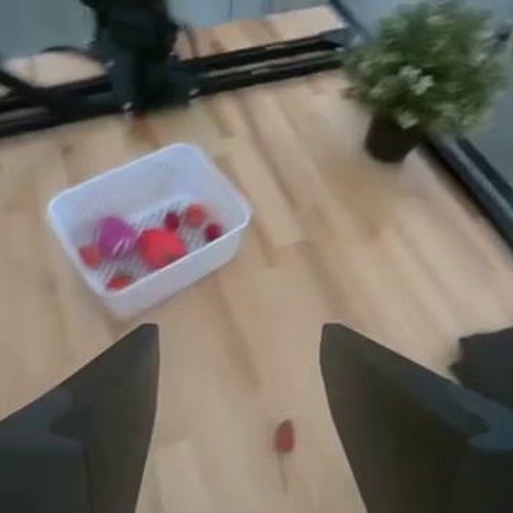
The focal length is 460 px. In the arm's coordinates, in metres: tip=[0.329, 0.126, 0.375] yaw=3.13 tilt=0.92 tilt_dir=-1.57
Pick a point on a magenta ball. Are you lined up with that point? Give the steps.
Magenta ball: pixel (116, 234)
Spot straight below the gripper: (222, 498)
Offset right in the picture ~ -0.120 m
Offset up in the picture ~ 0.272 m
Picture right, in the arm's axes = (cos(yaw), sin(yaw)) = (cos(3.13), sin(3.13)) = (-1.000, 0.012)
Picture up, in the arm's axes = (-sin(yaw), cos(yaw)) = (-0.012, -1.000)
Move = offset right * picture right + offset up * picture up = -0.120 * (-1.000, 0.012) + 0.272 * (-0.012, -1.000) = (0.117, -0.273) m
Goal = tip + move = (0.329, 0.126) + (0.117, -0.273) = (0.446, -0.147) m
Length of the move = sqrt(0.117**2 + (-0.273)**2) = 0.297 m
Lined up (within 0.02 m)? 0.297 >= 0.02, so no
